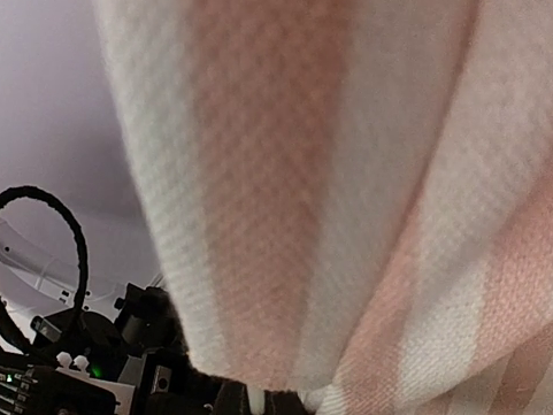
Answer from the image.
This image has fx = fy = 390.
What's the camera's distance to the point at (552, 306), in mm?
72 millimetres.
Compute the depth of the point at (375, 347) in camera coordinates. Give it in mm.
73 millimetres.
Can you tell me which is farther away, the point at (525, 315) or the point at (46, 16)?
The point at (46, 16).
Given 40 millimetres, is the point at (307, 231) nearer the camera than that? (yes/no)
No.
